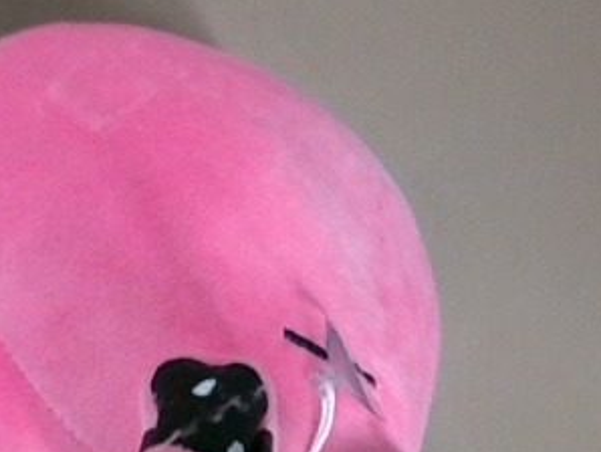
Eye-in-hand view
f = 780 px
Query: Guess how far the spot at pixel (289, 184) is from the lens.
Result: ~220 mm
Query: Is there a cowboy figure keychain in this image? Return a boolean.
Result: False
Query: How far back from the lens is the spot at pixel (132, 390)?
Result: ~182 mm
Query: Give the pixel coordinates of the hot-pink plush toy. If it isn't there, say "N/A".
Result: (156, 285)
